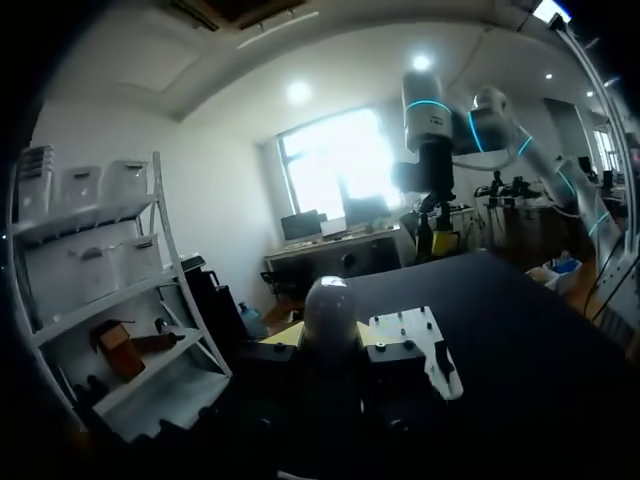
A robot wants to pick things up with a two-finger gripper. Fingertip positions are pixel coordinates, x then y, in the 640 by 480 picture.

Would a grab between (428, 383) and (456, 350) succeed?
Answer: Yes

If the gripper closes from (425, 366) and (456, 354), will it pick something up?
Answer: Yes

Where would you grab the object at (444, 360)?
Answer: [[430, 369], [454, 363]]

